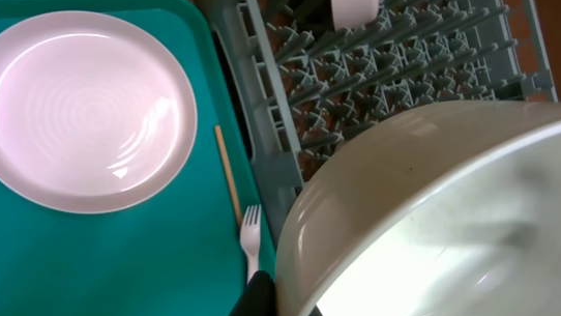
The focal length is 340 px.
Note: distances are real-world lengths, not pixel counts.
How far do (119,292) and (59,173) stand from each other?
0.125 meters

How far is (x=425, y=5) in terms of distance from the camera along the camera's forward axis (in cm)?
53.7

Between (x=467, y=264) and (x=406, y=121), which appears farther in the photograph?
(x=467, y=264)

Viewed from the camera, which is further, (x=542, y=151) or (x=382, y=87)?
(x=382, y=87)

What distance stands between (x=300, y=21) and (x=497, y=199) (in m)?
0.358

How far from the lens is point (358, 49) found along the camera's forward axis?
1.521 feet

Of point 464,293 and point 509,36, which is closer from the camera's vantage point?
point 464,293

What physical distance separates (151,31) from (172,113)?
8.9 cm

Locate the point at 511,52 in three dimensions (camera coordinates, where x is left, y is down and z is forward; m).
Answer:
(-0.379, -0.173, 0.555)

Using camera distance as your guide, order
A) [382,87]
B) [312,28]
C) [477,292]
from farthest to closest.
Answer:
1. [382,87]
2. [312,28]
3. [477,292]

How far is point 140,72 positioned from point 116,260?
0.188 m

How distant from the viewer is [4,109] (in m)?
0.286

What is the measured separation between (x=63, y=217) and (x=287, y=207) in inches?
8.23

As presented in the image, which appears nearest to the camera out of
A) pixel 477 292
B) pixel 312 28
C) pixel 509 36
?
pixel 477 292

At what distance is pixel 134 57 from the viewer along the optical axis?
1.114 ft

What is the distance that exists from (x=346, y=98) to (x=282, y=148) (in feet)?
0.524

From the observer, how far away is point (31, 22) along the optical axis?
29.1cm

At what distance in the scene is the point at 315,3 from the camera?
38.7 cm

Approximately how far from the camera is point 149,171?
33.6 centimetres

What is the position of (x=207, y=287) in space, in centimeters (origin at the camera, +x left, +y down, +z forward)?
(7.8, 13.8, 35.4)

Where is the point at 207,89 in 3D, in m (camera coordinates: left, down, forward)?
(0.082, -0.076, 0.377)

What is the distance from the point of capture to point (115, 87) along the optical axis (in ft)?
1.084

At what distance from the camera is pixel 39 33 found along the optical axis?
298 mm
